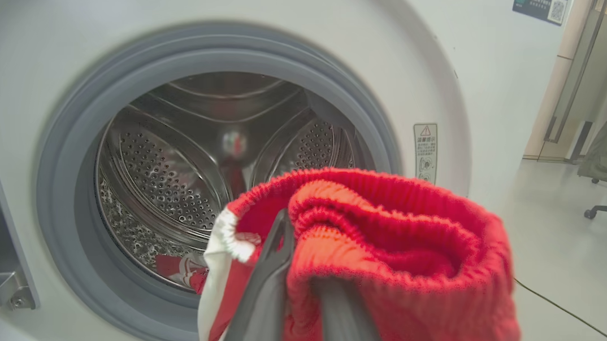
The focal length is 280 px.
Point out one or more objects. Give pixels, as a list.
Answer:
- steel drum (172, 179)

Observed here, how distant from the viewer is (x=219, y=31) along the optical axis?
188mm

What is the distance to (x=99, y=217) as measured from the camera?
0.885ft

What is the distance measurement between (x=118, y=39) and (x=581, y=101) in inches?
151.44

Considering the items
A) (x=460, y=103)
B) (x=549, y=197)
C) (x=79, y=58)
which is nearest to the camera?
(x=79, y=58)

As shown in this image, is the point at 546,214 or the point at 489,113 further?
the point at 546,214

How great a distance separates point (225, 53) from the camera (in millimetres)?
193

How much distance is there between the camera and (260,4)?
0.19 metres

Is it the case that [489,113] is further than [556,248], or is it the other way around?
[556,248]

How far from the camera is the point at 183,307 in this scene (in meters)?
0.29

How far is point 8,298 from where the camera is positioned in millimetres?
204

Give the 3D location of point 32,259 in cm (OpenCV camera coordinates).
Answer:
(-22.8, 7.5, 21.4)

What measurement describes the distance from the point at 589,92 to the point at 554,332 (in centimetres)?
306.7

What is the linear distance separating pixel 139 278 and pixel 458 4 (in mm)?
390

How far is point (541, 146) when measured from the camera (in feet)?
9.41

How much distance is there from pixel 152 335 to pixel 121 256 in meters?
0.09

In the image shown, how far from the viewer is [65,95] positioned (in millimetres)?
180

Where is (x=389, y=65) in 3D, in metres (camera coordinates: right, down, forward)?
(0.071, -0.086, 0.230)
